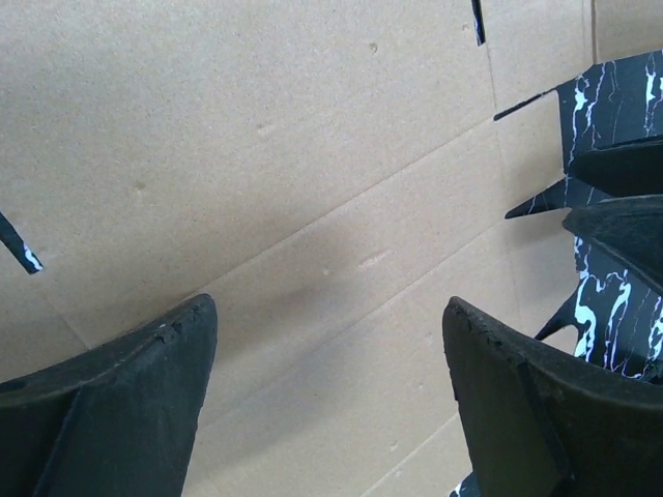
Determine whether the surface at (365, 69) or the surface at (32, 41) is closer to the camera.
The surface at (32, 41)
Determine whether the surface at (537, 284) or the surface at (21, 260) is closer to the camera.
The surface at (21, 260)
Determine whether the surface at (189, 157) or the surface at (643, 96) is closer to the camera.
The surface at (189, 157)
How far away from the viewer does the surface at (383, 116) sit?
16.5 cm
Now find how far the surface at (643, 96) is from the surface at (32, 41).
28.9 cm
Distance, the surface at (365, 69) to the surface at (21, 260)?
12.0 cm
